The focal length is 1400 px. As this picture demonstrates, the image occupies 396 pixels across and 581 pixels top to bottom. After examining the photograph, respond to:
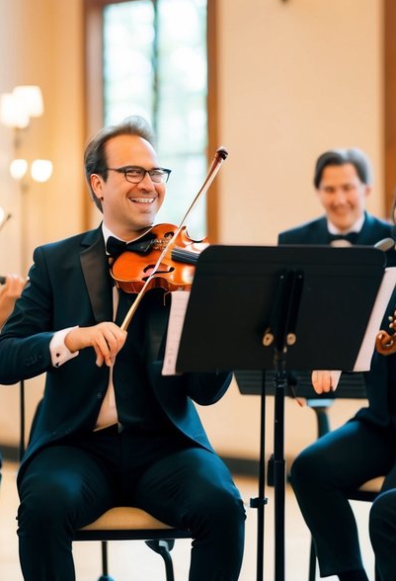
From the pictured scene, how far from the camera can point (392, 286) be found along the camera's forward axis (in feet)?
9.70

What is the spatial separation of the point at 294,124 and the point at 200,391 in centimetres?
358

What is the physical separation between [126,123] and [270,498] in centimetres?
293

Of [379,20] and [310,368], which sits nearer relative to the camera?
[310,368]

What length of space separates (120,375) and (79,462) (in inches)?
9.5

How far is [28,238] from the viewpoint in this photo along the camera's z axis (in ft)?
26.1

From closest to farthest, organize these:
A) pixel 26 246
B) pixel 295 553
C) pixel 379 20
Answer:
pixel 295 553 < pixel 379 20 < pixel 26 246

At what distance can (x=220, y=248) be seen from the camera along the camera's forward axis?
283cm

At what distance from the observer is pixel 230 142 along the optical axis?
7.13m

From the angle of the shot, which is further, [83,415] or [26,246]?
[26,246]

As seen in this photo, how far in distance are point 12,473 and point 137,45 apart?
2443mm

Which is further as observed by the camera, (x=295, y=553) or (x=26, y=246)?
(x=26, y=246)

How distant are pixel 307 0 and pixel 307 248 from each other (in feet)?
13.5

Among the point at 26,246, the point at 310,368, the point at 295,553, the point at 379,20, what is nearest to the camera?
the point at 310,368

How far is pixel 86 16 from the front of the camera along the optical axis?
25.9ft

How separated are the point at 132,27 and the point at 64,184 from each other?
37.9 inches

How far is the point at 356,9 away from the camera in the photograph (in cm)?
663

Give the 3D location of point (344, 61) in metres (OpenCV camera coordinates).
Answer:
(0.69, -1.09, 6.68)

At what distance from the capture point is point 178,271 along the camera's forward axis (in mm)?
3338

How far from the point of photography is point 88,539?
3.28 meters

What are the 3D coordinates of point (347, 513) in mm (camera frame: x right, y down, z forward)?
(399, 597, 3790)

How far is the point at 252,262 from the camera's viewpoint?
2862mm

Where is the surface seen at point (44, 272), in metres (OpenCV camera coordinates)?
(-0.39, -0.05, 3.58)
